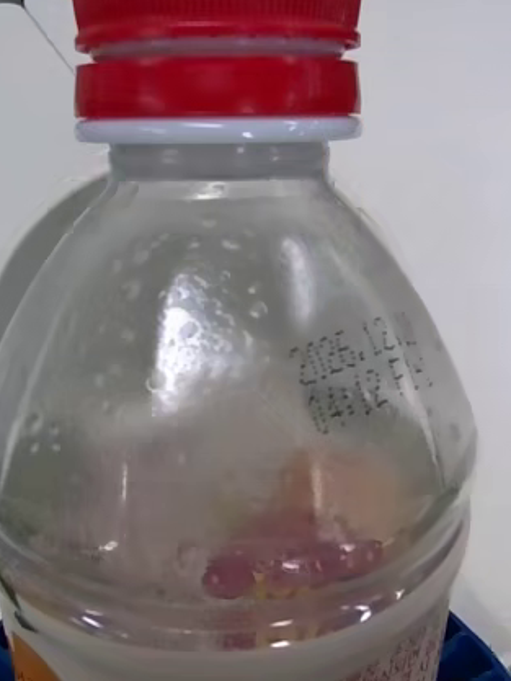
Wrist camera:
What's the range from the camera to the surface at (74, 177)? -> It's 63.3 cm away.
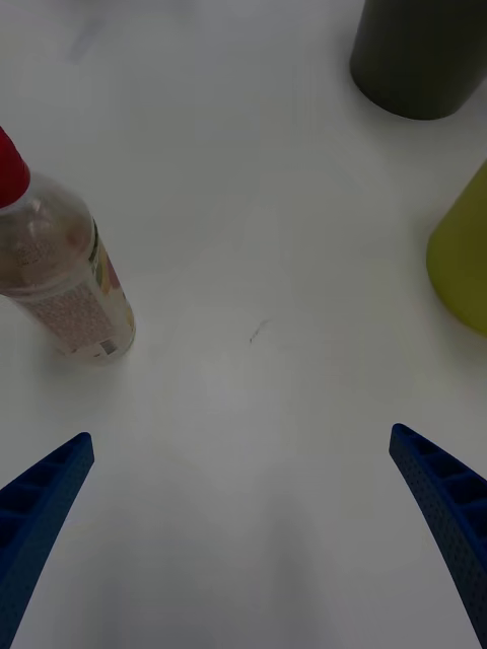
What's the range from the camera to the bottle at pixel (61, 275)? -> It's 19.9 cm away.
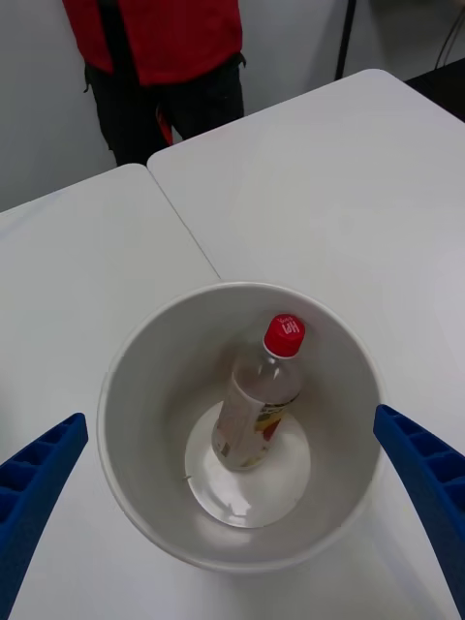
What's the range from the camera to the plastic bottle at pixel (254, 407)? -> It's 31.7 cm away.
